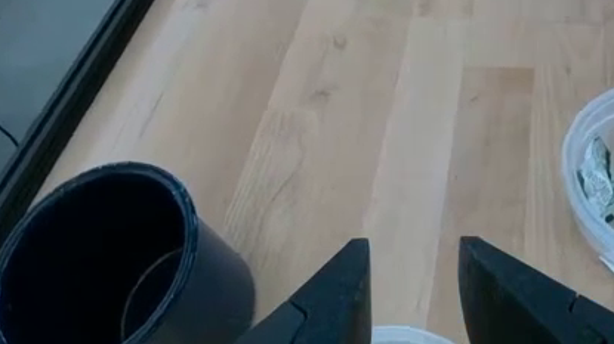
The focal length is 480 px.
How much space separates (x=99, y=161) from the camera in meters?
0.389

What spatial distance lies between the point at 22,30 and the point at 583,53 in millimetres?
2636

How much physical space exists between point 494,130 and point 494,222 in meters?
0.067

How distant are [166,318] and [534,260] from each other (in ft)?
0.620

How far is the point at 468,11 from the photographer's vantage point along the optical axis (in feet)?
1.200

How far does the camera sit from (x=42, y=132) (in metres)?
0.402

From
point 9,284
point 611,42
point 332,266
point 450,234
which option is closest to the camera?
point 332,266

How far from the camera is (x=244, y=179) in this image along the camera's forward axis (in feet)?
1.119

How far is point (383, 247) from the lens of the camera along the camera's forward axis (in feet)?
0.928

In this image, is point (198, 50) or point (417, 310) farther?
point (198, 50)

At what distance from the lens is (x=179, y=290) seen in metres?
0.208

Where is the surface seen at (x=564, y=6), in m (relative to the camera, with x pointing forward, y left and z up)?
(0.341, -0.196, 0.126)

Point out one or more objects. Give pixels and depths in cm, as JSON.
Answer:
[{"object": "black mug", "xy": [111, 266], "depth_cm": 29.1}]

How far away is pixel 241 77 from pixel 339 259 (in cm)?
32.3

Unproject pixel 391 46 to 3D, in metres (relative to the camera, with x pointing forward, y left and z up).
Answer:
(0.369, -0.066, 0.098)

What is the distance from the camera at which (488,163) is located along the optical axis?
0.292 metres

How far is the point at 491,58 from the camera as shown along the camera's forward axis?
1.098ft

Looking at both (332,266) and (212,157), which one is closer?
(332,266)
